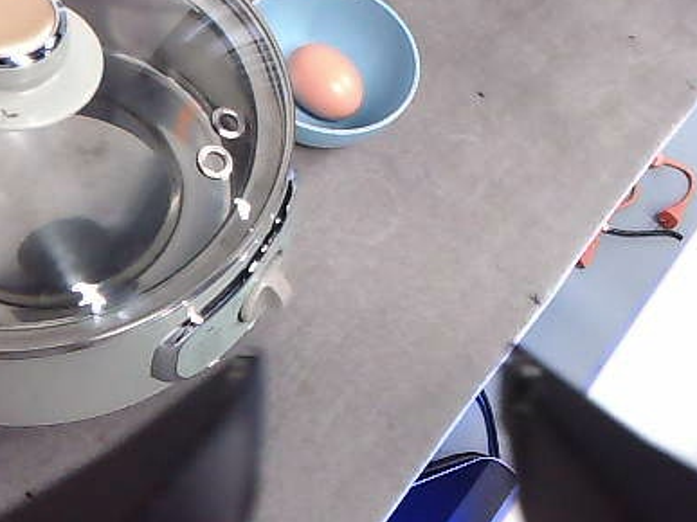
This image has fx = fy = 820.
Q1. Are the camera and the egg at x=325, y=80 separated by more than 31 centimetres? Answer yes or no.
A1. Yes

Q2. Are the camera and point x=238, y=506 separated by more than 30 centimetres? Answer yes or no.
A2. No

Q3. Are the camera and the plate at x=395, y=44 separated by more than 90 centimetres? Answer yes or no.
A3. No

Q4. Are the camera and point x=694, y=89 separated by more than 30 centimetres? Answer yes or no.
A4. Yes

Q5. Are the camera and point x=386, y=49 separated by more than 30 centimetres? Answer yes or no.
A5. Yes

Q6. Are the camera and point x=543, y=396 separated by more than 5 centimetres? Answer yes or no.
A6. Yes

